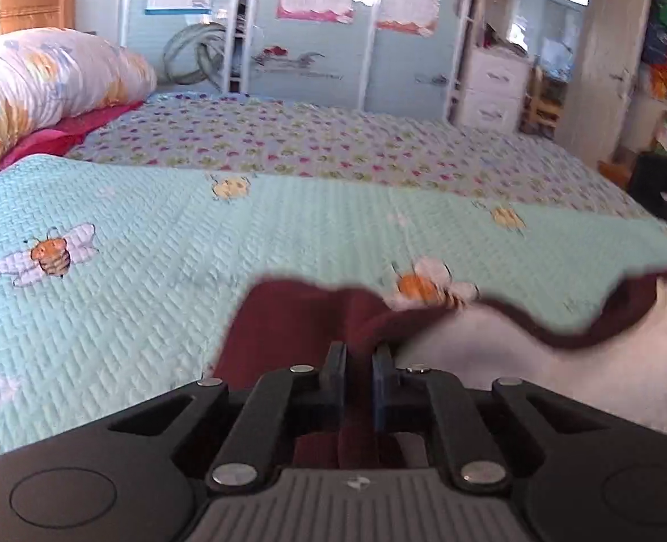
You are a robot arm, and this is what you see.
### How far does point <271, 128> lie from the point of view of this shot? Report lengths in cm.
121.7 centimetres

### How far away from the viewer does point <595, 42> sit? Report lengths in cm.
234.3 centimetres

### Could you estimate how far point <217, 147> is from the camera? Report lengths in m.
1.023 metres

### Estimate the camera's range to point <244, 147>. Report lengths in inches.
41.1 inches

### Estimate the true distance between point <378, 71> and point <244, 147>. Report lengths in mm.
1512 millimetres

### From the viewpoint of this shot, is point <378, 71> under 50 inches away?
no

